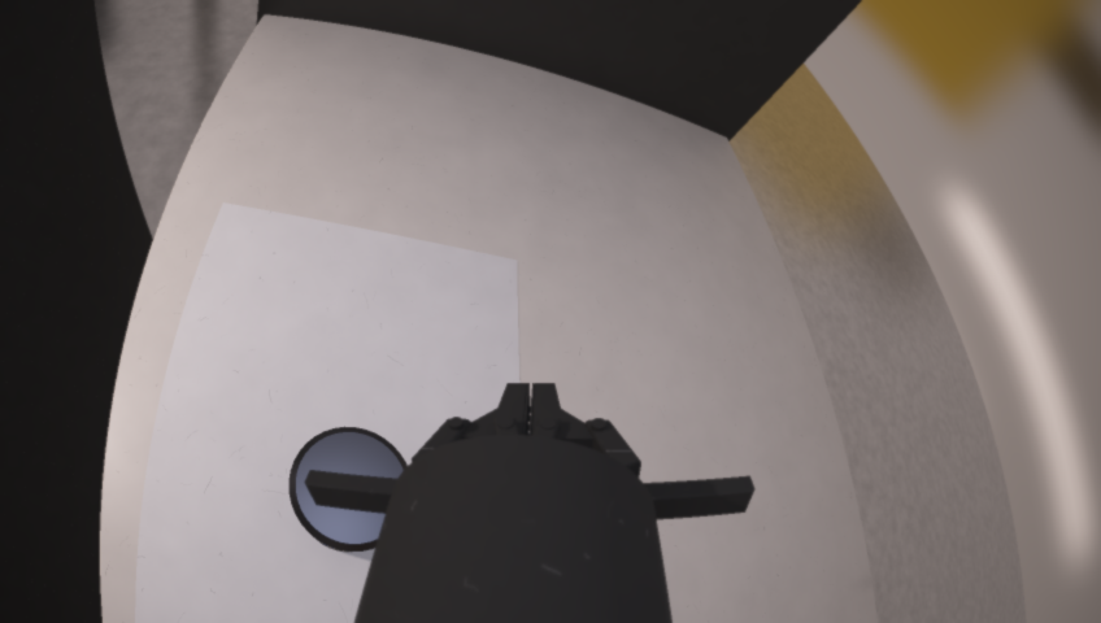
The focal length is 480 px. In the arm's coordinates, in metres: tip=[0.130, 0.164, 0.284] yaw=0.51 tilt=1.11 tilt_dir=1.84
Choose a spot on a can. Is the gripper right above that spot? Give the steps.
Can: at (343, 458)
Spot straight below the gripper: (415, 487)
Error right in the picture ~ -0.059 m
Error up in the picture ~ -0.011 m, after correcting for the viewing angle (in raw pixels, the point is above the landing spot)
Picture right, in the arm's axes = (cos(yaw), sin(yaw)) = (cos(0.51), sin(0.51)) = (0.873, 0.488)
Picture up, in the arm's axes = (-sin(yaw), cos(yaw)) = (-0.488, 0.873)
Move = error right * picture right + error up * picture up = -0.059 * (0.873, 0.488) + (-0.011) * (-0.488, 0.873) = (-0.046, -0.038) m
New position = tip + move = (0.130, 0.164) + (-0.046, -0.038) = (0.084, 0.126) m
Distance to move = sqrt((-0.046)**2 + (-0.038)**2) = 0.060 m
Lined up (within 0.02 m)? 0.060 >= 0.02, so no
